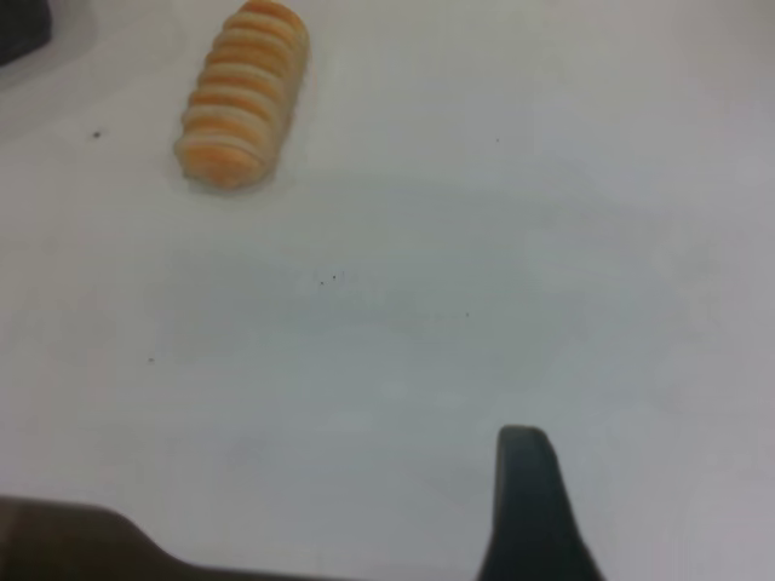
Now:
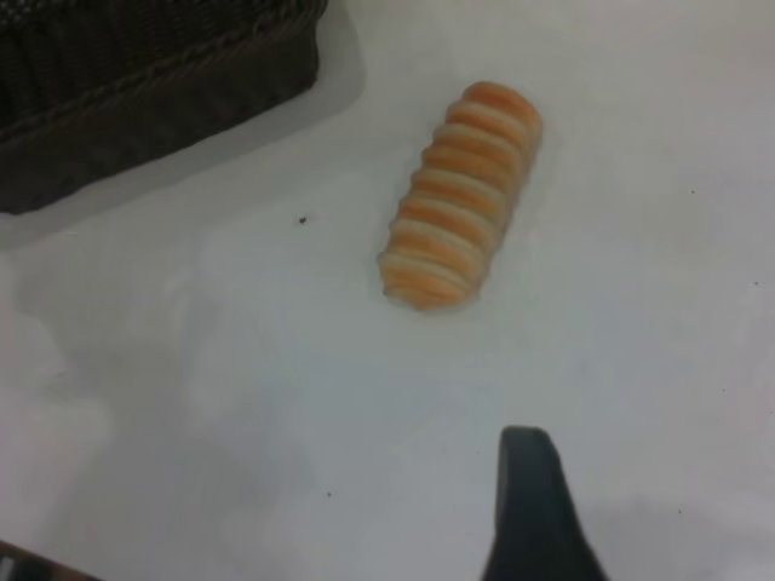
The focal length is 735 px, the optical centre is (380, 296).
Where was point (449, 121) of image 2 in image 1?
[227, 28]
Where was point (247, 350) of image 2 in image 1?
[50, 251]
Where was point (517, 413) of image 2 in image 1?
[321, 266]
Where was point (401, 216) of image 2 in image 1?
[192, 105]
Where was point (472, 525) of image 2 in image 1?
[294, 363]
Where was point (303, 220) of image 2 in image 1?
[96, 135]
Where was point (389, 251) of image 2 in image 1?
[184, 135]
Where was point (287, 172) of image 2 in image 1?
[75, 97]
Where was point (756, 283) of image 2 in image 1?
[497, 143]
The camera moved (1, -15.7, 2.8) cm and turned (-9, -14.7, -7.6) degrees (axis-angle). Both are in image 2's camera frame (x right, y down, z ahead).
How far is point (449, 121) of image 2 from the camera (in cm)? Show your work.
Match in image 1: (227, 28)
Lens distortion: small
With the camera's turn undone = (227, 28) rotated by (9, 14.7, 7.6) degrees = (460, -114)
Shift in y = -114 − 121 = -235 px
Pixels from centre = -114 − 296 = -410 px
Depth = (focal length × move down − pixels from centre × move ahead) / shift = (735 × (-15.7) − (-410) × 2.8) / (-235) = (-11539.5 − (-1148)) / (-235) = -10391.5 / (-235) = 44.2 cm
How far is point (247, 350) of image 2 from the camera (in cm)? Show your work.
Match in image 1: (50, 251)
Lens distortion: small
With the camera's turn undone = (50, 251) rotated by (9, 14.7, 7.6) degrees = (267, 111)
Shift in y = 111 − 350 = -239 px
Pixels from centre = 111 − 296 = -185 px
Depth = (focal length × move down − pixels from centre × move ahead) / shift = (735 × (-15.7) − (-185) × 2.8) / (-239) = (-11539.5 − (-518)) / (-239) = -11021.5 / (-239) = 46.1 cm
